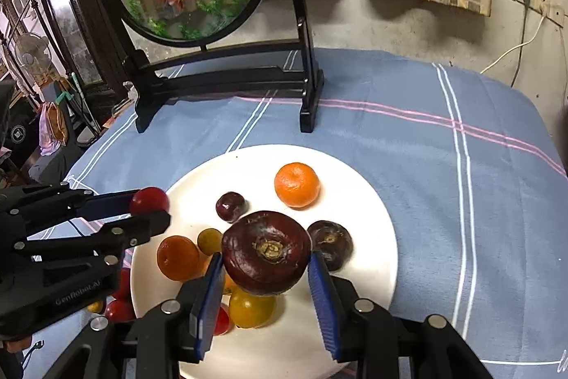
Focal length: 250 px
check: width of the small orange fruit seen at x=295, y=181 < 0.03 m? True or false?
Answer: false
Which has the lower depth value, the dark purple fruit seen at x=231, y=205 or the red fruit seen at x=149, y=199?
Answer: the red fruit
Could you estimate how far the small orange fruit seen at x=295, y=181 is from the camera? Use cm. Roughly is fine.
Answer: approx. 24 cm
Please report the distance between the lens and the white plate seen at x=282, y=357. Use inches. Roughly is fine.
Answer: approx. 7 in
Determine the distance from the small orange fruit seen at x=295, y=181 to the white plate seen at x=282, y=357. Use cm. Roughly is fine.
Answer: approx. 16 cm
